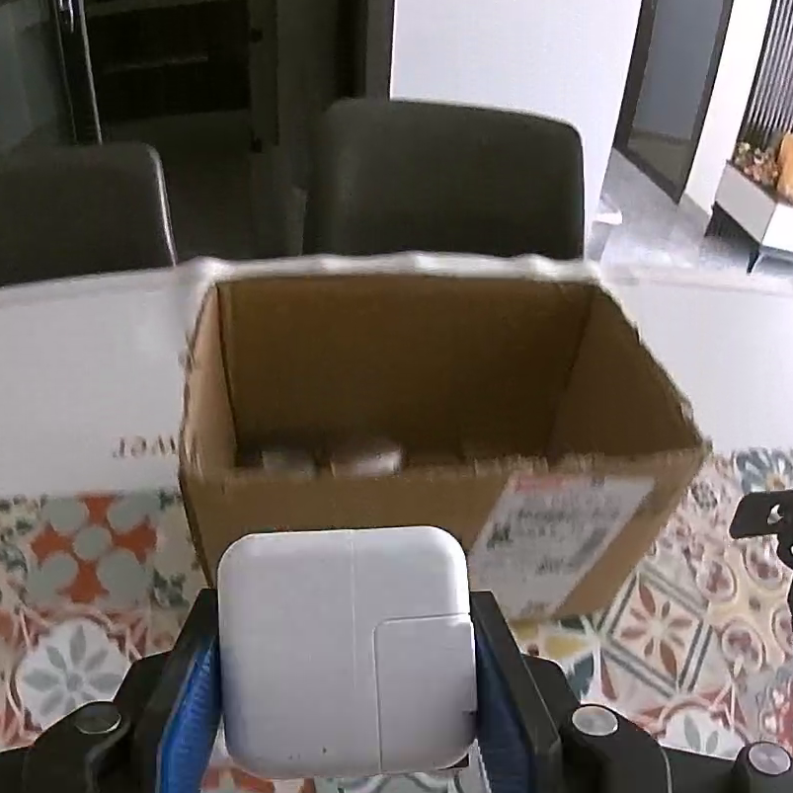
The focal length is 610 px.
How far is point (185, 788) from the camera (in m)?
0.074
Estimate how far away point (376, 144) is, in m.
0.717
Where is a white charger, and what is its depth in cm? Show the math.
Location: (349, 672)
Edge pixels: (221, 658), (472, 647)
Span in pixels = sqrt((472 - 221)^2 + (658 - 647)^2) = 251 px
Real span: about 4.2 cm
Distance from the camera = focal length * real span / span in pixels = 610 * 4.2 / 251 = 10.2 cm
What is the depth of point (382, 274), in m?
0.329
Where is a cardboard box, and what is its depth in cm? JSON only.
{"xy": [546, 439], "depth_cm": 43.1}
